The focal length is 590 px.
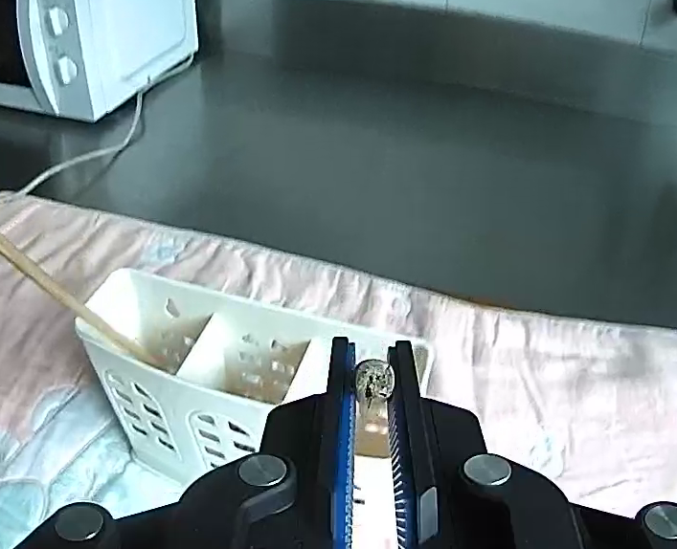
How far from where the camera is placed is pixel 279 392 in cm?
36.1

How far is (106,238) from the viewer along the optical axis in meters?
0.595

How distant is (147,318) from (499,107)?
704 millimetres

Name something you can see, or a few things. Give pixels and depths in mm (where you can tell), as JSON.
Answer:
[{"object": "white utensil caddy", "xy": [213, 373]}, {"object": "pink cloth", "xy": [557, 363], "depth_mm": 478}, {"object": "table", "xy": [462, 172], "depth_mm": 736}]

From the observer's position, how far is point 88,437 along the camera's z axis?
41.9 cm

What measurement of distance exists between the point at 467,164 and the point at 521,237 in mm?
158

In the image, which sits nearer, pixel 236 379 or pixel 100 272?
pixel 236 379

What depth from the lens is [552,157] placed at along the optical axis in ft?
2.523

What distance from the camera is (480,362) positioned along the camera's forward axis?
0.481 m

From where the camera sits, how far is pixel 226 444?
1.059 ft

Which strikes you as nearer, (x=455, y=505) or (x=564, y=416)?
(x=455, y=505)

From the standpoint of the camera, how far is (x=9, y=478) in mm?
383

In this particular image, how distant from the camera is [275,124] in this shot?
819 mm

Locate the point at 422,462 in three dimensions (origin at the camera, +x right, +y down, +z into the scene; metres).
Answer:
(0.012, 0.027, 0.082)

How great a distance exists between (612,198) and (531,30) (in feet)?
1.100

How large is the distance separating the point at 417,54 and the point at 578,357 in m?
0.641

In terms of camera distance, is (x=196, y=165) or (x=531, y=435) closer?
(x=531, y=435)

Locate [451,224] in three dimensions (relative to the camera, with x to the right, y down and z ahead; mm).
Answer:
(127, -56, 654)
